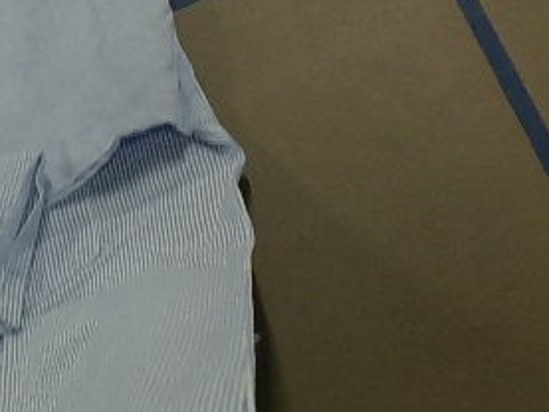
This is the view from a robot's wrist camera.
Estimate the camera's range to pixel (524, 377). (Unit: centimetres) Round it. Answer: 41
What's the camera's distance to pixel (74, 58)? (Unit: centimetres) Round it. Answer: 51
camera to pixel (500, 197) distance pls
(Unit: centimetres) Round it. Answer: 45
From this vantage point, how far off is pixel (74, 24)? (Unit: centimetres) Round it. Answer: 52
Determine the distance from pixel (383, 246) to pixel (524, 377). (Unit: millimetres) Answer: 87
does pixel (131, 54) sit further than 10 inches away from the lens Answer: yes
